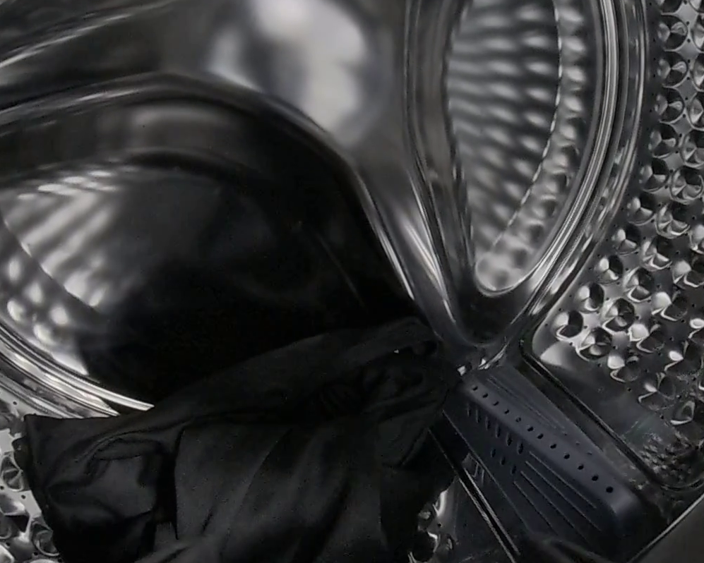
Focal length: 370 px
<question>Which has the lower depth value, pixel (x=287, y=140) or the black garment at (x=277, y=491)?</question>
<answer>The black garment at (x=277, y=491)</answer>
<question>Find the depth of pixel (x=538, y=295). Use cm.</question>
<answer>27.6 centimeters</answer>
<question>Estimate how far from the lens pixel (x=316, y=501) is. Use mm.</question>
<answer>144 millimeters</answer>
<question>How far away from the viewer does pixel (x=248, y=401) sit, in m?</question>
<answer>0.185 meters</answer>
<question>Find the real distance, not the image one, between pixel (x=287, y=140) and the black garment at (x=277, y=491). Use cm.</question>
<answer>16.2 centimeters</answer>
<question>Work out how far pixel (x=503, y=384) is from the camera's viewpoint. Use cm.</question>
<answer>24.5 centimeters</answer>
